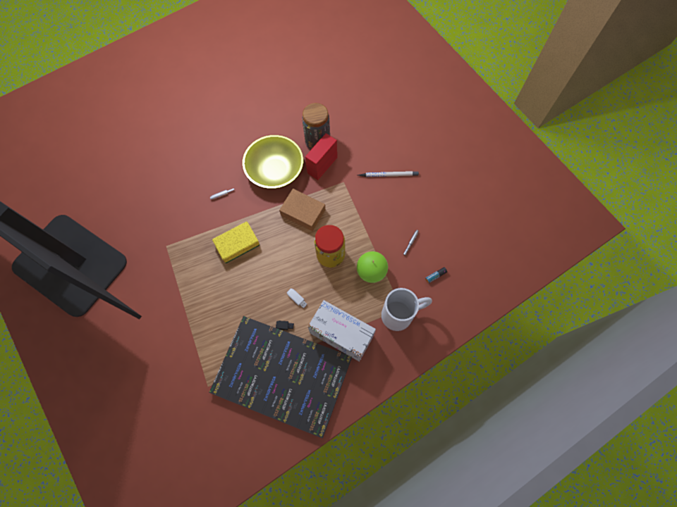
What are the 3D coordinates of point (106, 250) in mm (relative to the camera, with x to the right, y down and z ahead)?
(-529, -7, 1095)

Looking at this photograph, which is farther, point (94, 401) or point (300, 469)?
point (300, 469)

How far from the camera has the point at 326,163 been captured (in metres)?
1.145

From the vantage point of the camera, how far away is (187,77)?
50.02 inches

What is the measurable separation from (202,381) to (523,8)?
7.089 ft

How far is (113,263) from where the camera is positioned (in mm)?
1084

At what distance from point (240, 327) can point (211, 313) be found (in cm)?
7.9

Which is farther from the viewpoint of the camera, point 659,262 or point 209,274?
point 659,262

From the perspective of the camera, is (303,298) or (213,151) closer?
(303,298)

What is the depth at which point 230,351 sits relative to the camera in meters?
1.007

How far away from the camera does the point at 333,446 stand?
1578 mm

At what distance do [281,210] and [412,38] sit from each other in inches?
24.61

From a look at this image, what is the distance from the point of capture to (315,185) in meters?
1.157

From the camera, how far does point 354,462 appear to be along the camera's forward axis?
5.118ft

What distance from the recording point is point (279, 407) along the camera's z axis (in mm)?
968

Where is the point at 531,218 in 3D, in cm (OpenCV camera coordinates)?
(45.0, -8.1, 112.2)

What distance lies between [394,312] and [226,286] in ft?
1.238
